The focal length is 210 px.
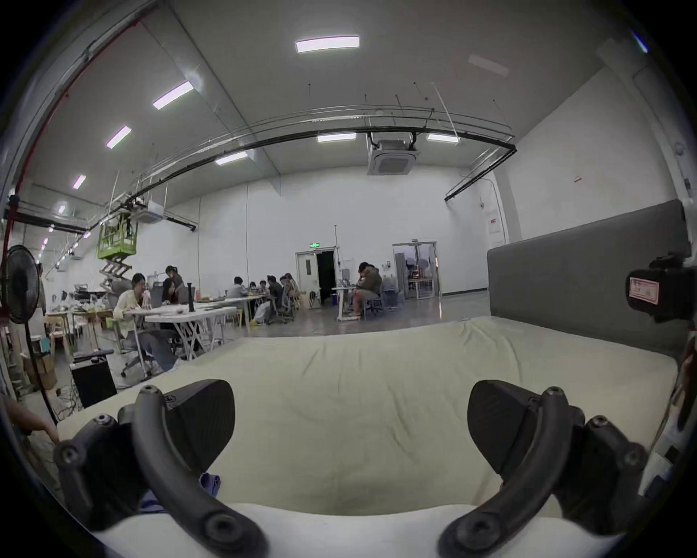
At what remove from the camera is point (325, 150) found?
19.998ft

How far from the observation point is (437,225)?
7.22 metres

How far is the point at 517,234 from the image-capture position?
5867mm

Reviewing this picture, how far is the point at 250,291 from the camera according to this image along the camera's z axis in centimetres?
477.9

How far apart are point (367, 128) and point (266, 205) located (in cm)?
529.7

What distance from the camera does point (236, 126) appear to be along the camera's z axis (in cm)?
386.2

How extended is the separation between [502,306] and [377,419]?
1.28 metres

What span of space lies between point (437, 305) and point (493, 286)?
441.8cm

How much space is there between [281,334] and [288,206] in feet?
17.36

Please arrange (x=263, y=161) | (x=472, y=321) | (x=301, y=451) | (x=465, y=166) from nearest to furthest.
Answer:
(x=301, y=451) → (x=472, y=321) → (x=263, y=161) → (x=465, y=166)

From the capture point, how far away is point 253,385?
0.66 meters

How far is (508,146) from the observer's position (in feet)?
10.72

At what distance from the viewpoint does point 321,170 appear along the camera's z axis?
7266 millimetres

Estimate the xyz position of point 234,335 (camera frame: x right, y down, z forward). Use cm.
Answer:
(-229.6, 111.4, 365.6)

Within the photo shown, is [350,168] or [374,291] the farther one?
[350,168]

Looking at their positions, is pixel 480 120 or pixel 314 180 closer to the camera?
pixel 480 120

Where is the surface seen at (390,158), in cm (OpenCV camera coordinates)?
(85.3, -249.4, 375.9)

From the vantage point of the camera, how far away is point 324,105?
386.2cm

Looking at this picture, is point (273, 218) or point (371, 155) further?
point (273, 218)

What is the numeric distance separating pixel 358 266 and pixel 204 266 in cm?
621.6

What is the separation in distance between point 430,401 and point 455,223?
8154 millimetres

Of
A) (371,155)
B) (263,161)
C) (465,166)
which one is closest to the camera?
(371,155)

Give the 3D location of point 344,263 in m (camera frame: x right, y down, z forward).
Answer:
(-0.155, -0.563, 7.209)
